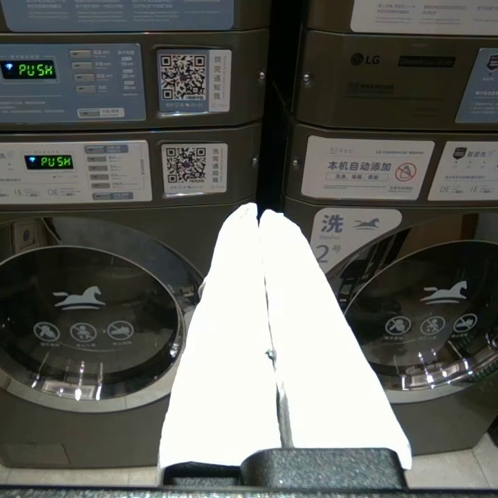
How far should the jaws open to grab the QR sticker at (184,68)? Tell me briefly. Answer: Around 2.5 inches, I'd say.
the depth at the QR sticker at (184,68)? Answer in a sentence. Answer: That's 24.1 inches.
